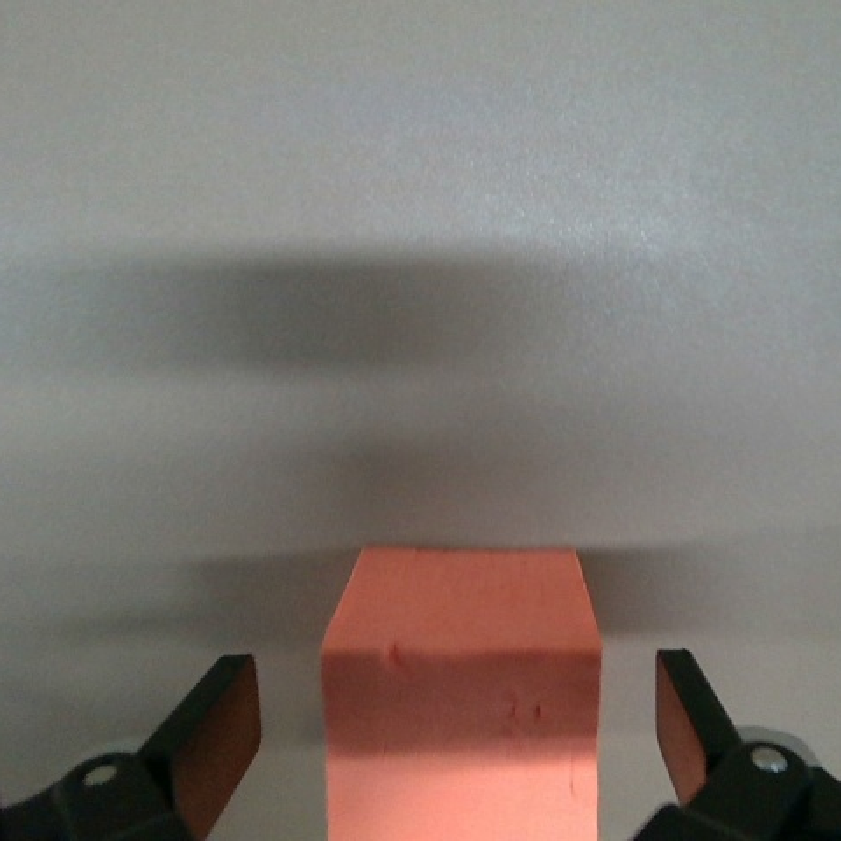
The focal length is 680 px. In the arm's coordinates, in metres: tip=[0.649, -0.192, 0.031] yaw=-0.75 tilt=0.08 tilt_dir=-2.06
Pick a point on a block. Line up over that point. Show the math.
Block: at (459, 692)
Going straight down, the gripper lands at: (459, 670)
Error right in the picture ≈ 0.001 m
Error up in the picture ≈ 0.005 m (measured in the arm's xy plane; from this camera angle, the point appears below the landing spot)
Picture right, in the arm's axes = (cos(yaw), sin(yaw)) = (cos(-0.75), sin(-0.75)) = (0.732, -0.682)
Picture up, in the arm's axes = (-sin(yaw), cos(yaw)) = (0.682, 0.732)
Move = error right * picture right + error up * picture up = 0.001 * (0.732, -0.682) + 0.005 * (0.682, 0.732) = (0.004, 0.003) m
Target = tip + move = (0.649, -0.192) + (0.004, 0.003) = (0.653, -0.189) m
Distance to move = sqrt(0.004^2 + 0.003^2) = 0.005 m
Lined up to begin with (within 0.02 m)? 0.005 < 0.02, so yes
